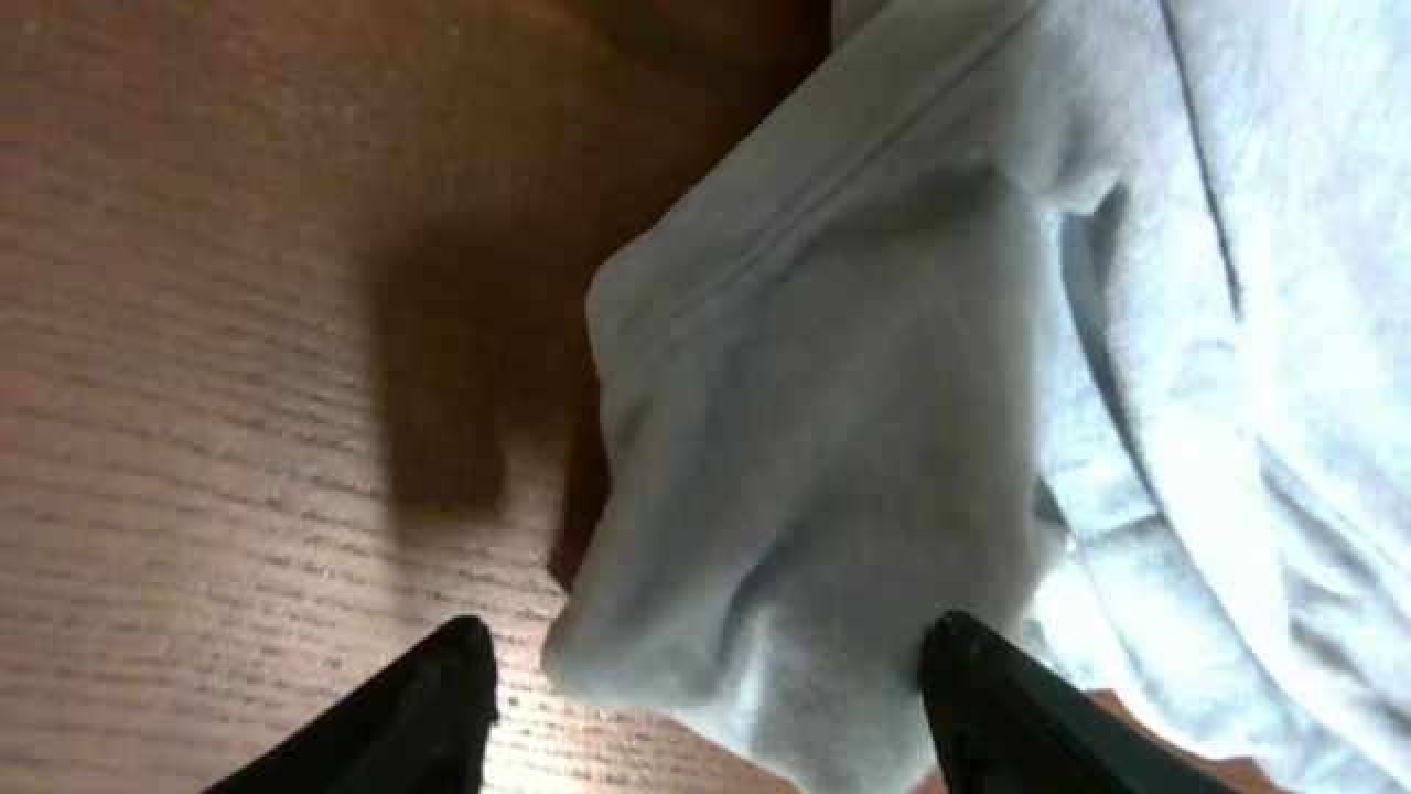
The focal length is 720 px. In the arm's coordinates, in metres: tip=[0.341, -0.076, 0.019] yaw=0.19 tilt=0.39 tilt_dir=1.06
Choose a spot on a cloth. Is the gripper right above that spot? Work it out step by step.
Cloth: at (1002, 340)
Going straight down, the gripper lands at: (686, 616)
Error right in the image: about 0.047 m
Error up in the image: about 0.041 m
Image right, in the arm's axes = (cos(yaw), sin(yaw)) = (cos(0.19), sin(0.19)) = (0.982, 0.189)
Image up, in the arm's axes = (-sin(yaw), cos(yaw)) = (-0.189, 0.982)
Move = error right * image right + error up * image up = 0.047 * (0.982, 0.189) + 0.041 * (-0.189, 0.982) = (0.038, 0.049) m
Target = tip + move = (0.341, -0.076) + (0.038, 0.049) = (0.379, -0.027) m
Length of the move = sqrt(0.038^2 + 0.049^2) = 0.062 m
Lined up (within 0.02 m)? 0.062 >= 0.02, so no
